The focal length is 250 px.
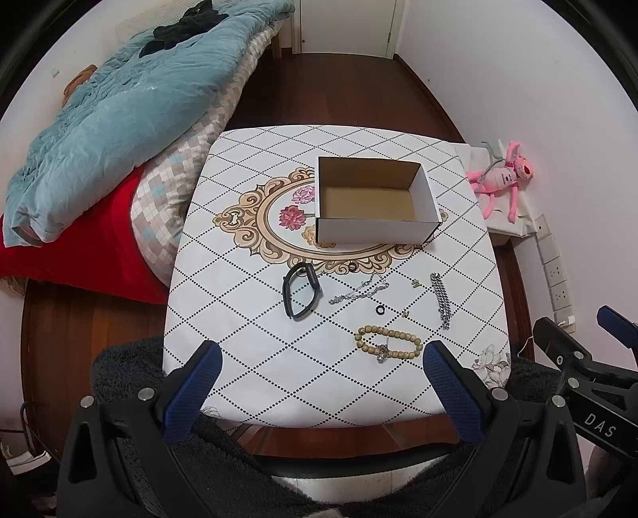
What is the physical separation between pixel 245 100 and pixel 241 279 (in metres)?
1.405

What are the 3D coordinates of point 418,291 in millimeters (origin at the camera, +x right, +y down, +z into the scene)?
(144, 30, 343)

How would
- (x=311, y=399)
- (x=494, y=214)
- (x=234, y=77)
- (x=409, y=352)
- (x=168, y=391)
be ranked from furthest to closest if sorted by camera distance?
(x=494, y=214), (x=234, y=77), (x=409, y=352), (x=311, y=399), (x=168, y=391)

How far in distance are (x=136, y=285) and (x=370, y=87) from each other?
5.620 ft

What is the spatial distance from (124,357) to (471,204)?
0.657m

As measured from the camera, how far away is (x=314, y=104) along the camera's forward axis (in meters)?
1.175

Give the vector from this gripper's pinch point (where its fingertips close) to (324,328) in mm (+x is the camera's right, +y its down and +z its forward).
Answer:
(5, 42, 190)

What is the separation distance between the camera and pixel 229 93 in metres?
0.550

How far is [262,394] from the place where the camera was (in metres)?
0.285

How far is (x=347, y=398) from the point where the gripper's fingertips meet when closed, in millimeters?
208

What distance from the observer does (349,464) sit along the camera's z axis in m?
0.284

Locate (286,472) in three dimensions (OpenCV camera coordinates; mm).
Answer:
(-51, 295, 265)

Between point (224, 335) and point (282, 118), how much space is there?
3.985 ft

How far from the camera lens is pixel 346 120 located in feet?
3.671

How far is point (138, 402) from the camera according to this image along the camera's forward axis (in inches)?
2.18

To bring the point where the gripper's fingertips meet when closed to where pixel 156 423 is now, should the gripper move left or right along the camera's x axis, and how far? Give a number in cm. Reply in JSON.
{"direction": "left", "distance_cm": 5.0}

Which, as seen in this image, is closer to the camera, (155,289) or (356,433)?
(155,289)

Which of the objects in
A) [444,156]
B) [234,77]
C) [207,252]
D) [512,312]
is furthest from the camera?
[512,312]

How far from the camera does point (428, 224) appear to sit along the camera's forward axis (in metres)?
0.309

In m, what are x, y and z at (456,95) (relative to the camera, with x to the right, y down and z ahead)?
(0.756, -0.978, 0.947)

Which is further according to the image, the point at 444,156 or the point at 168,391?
the point at 444,156

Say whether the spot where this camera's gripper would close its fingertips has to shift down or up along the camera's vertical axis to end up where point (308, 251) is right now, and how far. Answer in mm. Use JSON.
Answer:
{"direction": "up", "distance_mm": 63}

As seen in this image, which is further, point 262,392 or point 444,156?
point 444,156

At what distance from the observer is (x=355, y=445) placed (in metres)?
0.610

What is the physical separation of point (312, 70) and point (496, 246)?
1698mm

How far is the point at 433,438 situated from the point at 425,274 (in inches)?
25.82

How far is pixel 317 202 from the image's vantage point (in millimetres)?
308
